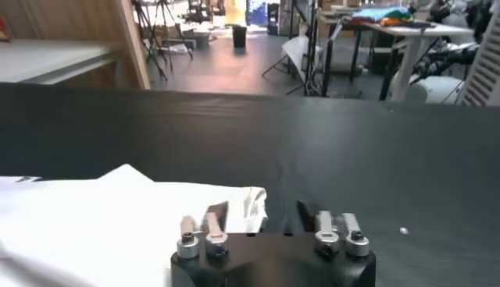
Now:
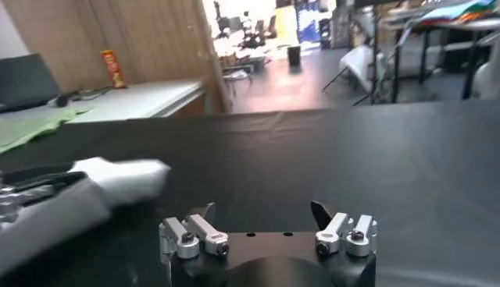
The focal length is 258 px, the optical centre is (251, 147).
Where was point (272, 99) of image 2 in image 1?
[211, 79]
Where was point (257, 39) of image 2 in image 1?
[203, 13]
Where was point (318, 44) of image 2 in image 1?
[265, 29]
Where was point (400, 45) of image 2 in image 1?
[332, 40]
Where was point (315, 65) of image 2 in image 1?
[259, 49]
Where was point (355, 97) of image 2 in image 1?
[292, 86]
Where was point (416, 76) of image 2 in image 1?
[347, 72]
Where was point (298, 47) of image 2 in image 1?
[245, 29]
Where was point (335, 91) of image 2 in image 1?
[274, 78]
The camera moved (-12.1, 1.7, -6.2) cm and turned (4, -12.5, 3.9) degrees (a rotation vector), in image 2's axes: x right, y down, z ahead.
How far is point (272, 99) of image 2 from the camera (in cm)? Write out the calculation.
In image 1: (211, 79)
Lens distortion: small
Without the rotation = (211, 79) rotated by (-4, 12.5, -3.9) degrees = (264, 100)
Shift in x = 264 − 272 = -8 px, too small to triangulate
Estimated depth ≈ 343.3 cm
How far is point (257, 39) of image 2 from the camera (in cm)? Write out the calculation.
In image 1: (203, 13)
Lens distortion: small
Without the rotation = (203, 13) rotated by (-4, 12.5, -3.9) degrees = (253, 39)
Shift in x = 253 − 257 = -4 px, too small to triangulate
Estimated depth ≈ 587.4 cm
